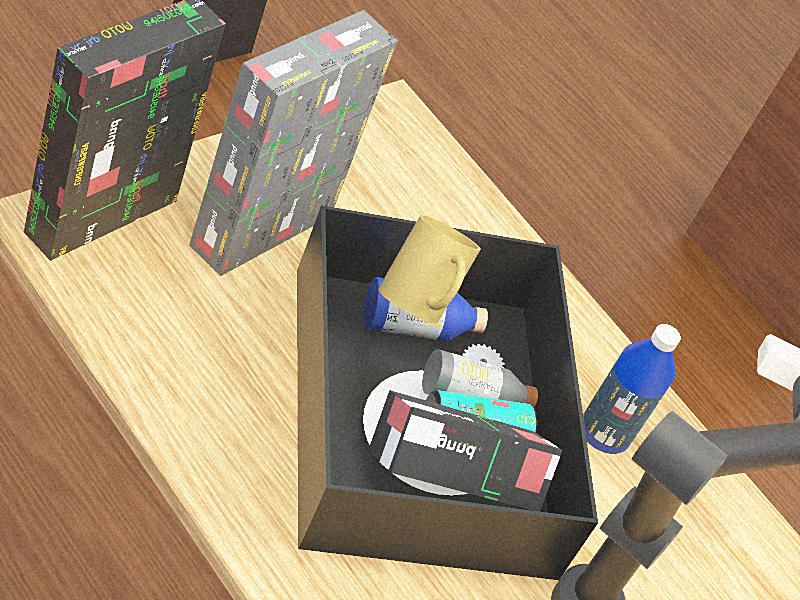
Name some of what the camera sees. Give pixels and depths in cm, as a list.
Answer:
- bottle (474, 379): 192.7 cm

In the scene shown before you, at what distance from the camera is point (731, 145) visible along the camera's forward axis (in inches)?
154.86

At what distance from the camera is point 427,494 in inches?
74.86

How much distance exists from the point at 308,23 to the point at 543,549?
217.0cm

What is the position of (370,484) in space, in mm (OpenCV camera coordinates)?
(-33, 207, 1887)

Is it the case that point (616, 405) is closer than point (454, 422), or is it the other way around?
point (454, 422)

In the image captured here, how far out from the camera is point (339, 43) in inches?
74.40

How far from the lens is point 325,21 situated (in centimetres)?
379.7

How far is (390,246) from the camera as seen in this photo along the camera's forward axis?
2034 mm

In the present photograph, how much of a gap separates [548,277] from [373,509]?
443 millimetres

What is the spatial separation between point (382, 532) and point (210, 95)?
75.09 inches

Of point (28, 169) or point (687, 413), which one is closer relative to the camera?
point (687, 413)

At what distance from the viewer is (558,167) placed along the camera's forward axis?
3.705 meters

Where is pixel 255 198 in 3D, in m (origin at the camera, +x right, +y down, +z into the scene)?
(-0.167, -0.117, 1.943)

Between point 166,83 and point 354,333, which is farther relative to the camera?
point 354,333

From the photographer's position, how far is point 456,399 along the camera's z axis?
1.887 meters

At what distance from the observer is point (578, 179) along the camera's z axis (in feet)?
12.135

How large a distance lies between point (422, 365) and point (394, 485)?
185 mm
